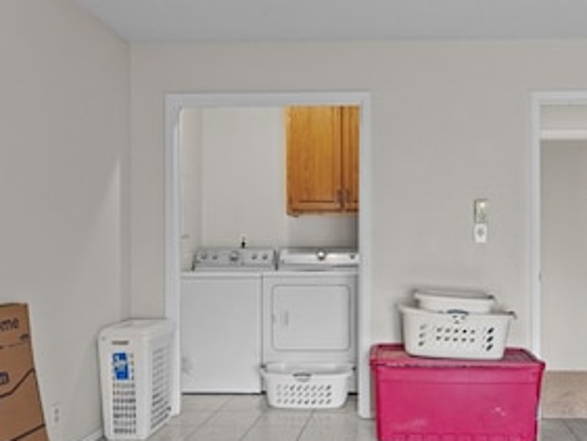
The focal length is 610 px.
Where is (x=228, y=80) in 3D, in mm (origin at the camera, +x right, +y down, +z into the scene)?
(-377, -876, 3964)

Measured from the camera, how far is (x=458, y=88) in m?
3.70

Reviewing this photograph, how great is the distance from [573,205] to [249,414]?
3112 millimetres

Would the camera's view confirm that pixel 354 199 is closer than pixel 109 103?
No

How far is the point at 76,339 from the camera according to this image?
332 cm

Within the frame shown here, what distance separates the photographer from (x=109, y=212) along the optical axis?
375 cm

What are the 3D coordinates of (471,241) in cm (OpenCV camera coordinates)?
(112, 13, 365)

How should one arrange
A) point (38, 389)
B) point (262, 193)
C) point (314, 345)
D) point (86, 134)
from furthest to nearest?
point (262, 193) → point (314, 345) → point (86, 134) → point (38, 389)

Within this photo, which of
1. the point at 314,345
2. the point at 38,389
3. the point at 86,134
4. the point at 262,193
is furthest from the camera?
the point at 262,193

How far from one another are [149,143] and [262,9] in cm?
118

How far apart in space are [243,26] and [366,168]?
1.09m

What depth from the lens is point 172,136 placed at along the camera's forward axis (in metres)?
4.00

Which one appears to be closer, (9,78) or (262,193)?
(9,78)

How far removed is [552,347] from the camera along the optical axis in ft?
15.7

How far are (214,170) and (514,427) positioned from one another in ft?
10.3

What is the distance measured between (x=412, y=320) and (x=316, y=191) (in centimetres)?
171

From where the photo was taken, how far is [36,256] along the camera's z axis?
3007mm

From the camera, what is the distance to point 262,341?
14.1 feet

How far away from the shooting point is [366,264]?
3.73 meters

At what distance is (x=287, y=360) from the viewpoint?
4227mm

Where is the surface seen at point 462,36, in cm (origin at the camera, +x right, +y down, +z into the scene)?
(104, -112, 362)

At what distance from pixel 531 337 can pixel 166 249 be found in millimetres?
2353
